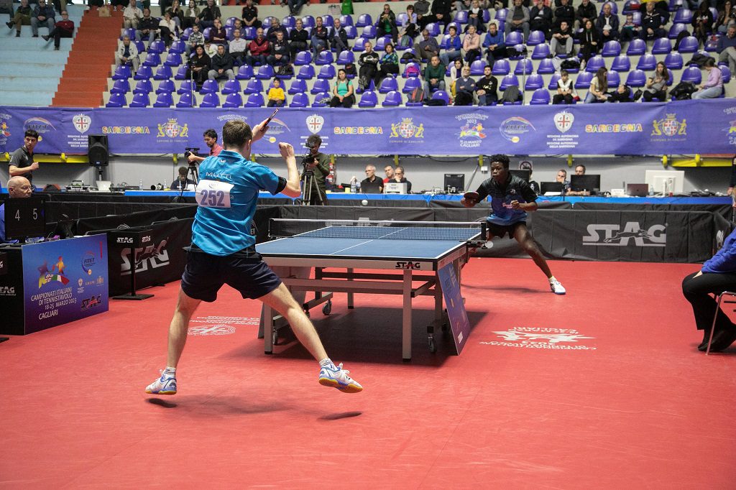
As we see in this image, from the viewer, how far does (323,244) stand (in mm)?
7508

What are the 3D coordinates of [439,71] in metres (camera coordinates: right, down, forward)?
(1.90, -4.61, 19.50)

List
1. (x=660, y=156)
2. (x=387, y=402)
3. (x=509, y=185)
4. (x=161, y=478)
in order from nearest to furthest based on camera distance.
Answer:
(x=161, y=478) < (x=387, y=402) < (x=509, y=185) < (x=660, y=156)

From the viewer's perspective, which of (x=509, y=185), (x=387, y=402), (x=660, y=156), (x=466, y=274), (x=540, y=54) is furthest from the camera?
(x=540, y=54)

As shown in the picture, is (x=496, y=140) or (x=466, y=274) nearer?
(x=466, y=274)

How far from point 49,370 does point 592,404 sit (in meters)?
4.41

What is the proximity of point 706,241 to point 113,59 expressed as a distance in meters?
18.8

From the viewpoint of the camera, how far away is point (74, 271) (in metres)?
8.28

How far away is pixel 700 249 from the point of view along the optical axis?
1285 cm

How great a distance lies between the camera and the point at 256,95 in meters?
20.3

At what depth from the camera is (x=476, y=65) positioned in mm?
19750

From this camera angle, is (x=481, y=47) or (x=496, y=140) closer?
(x=496, y=140)

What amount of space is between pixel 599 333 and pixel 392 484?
174 inches

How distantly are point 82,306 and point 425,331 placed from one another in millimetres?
3947

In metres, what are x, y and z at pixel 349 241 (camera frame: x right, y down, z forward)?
(-0.20, -0.03, 7.86)

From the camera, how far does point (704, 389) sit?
569 cm

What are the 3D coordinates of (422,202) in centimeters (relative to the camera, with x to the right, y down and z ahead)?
(110, -86, 1495)

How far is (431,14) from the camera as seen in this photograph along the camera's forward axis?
22.2 metres

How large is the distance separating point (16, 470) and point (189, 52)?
2063cm

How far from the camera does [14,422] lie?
4.88 m

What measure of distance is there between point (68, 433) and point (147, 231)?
5.57 m

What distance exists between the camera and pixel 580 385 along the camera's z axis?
19.1 ft

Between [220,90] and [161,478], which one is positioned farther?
[220,90]
